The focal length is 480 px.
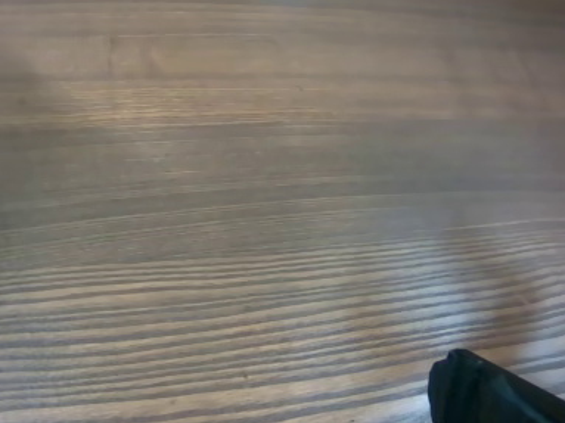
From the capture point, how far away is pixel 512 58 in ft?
1.980

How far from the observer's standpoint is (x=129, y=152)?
0.377 meters

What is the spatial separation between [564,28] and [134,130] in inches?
22.87

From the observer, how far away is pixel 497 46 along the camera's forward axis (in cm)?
60.6

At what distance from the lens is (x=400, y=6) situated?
0.584 metres

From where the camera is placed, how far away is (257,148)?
421mm

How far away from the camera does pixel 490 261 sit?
17.61 inches

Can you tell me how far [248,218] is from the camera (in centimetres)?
38.6

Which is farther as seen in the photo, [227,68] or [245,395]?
[227,68]

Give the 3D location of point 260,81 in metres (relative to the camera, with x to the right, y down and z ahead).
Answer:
(-0.022, -0.124, 0.458)

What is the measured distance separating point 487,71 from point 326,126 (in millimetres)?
236

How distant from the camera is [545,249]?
18.71 inches

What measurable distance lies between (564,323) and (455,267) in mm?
104

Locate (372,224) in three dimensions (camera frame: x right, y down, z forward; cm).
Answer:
(7.4, 1.1, 42.4)

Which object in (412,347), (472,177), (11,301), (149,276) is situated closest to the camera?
(11,301)

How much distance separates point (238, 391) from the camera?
1.061 feet

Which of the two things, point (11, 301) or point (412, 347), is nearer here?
point (11, 301)

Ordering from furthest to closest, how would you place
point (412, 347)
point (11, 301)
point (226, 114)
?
point (226, 114)
point (412, 347)
point (11, 301)

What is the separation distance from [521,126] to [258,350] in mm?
390

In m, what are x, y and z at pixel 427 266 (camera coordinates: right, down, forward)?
(0.119, 0.046, 0.423)

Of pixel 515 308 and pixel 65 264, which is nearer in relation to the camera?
pixel 65 264

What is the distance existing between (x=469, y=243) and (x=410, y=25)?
0.894ft

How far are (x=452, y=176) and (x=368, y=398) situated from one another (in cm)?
23.2
